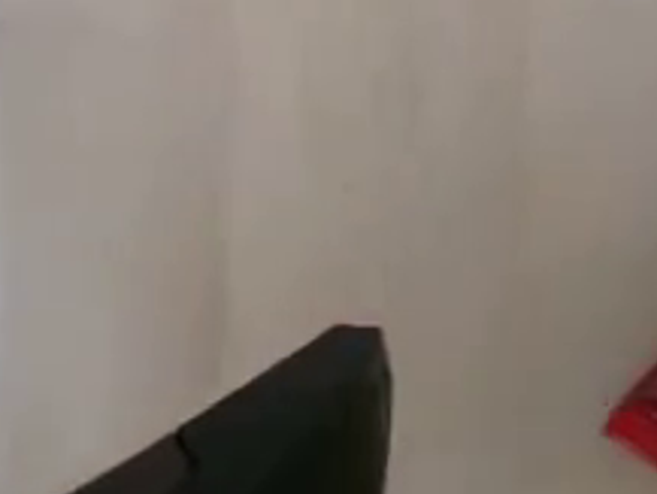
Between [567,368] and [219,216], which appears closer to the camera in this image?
[567,368]

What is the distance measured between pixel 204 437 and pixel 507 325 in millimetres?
44

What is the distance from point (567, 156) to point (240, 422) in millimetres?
46

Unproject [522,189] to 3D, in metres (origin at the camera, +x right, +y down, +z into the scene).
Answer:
(0.022, -0.006, 0.106)

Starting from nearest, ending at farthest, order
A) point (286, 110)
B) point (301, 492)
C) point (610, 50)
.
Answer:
1. point (301, 492)
2. point (610, 50)
3. point (286, 110)

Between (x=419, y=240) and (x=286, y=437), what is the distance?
0.043 metres

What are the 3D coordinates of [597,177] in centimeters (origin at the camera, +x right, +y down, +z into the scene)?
(2.9, -0.7, 10.1)

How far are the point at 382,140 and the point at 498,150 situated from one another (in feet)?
0.047

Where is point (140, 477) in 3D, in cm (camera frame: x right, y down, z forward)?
(-1.2, 1.6, 7.2)

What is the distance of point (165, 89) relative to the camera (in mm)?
130

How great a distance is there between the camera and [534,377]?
4.29 inches

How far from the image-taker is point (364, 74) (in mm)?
114

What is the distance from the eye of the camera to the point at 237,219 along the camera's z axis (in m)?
0.127

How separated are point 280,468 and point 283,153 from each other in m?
0.057

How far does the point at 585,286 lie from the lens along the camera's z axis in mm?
104

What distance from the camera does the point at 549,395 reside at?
108mm

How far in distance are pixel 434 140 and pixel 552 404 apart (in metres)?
0.033

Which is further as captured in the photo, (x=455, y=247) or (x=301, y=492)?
(x=455, y=247)

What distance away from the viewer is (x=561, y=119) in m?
0.103

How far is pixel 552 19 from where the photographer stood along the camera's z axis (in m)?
0.101

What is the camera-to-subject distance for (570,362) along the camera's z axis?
4.19 inches

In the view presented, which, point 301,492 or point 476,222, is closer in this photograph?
point 301,492

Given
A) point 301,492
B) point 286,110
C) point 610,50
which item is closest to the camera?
point 301,492
